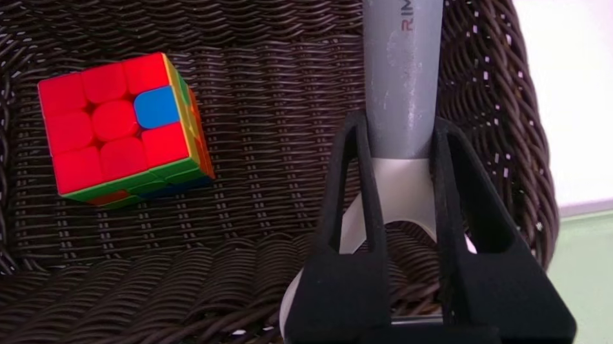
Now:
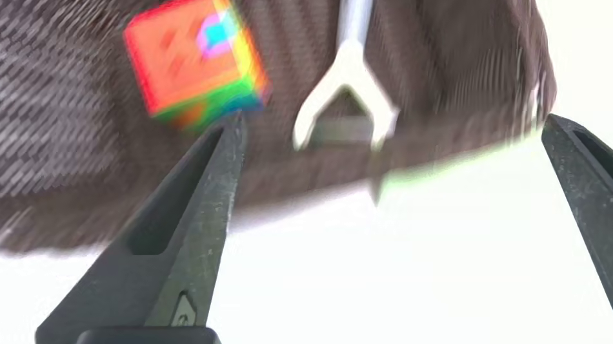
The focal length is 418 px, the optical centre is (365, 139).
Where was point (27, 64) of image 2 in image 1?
out of view
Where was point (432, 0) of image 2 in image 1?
hidden
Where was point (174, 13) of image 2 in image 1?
[103, 78]
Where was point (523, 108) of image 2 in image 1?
hidden
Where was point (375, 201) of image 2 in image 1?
hidden
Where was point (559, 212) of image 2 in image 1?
out of view
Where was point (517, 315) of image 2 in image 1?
out of view
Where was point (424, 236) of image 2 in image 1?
out of view
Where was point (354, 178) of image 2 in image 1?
hidden
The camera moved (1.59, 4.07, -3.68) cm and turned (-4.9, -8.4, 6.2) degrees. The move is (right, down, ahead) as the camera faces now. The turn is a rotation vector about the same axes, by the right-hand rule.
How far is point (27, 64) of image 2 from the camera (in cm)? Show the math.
Match in image 1: out of view, so can't triangulate
Depth by eye ≈ 24.0 cm
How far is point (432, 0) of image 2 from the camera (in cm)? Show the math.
Match in image 1: hidden, so can't triangulate
Depth by eye ≈ 28.9 cm
